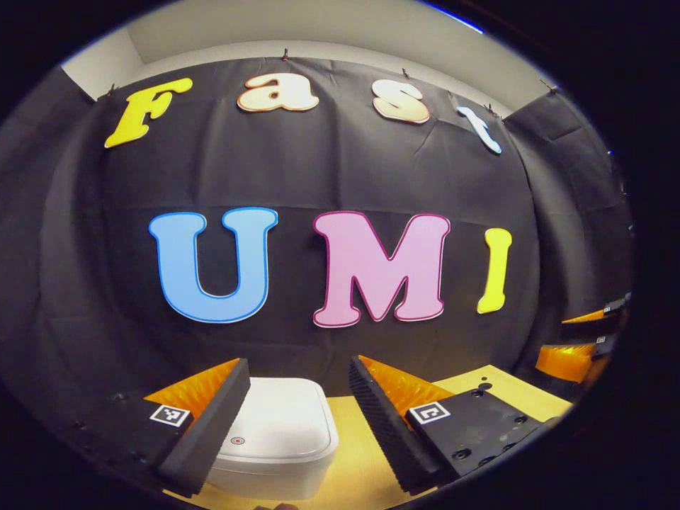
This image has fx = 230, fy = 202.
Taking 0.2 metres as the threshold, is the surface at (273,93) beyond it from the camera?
Yes.
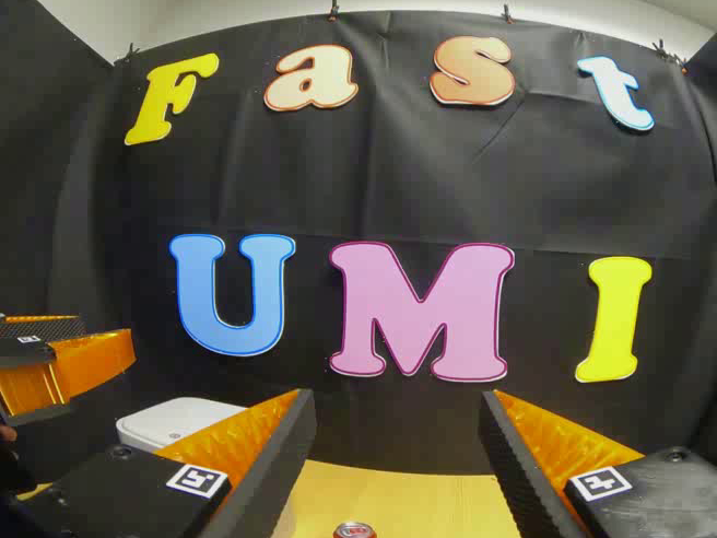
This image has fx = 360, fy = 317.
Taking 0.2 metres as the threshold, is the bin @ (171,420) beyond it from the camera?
Yes.
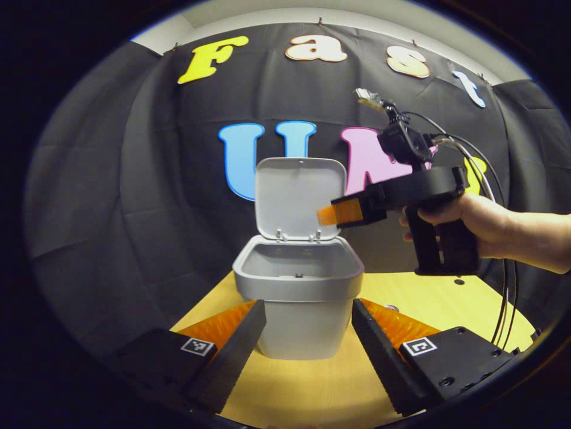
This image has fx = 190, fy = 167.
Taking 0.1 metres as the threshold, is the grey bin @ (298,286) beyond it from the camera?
Yes.
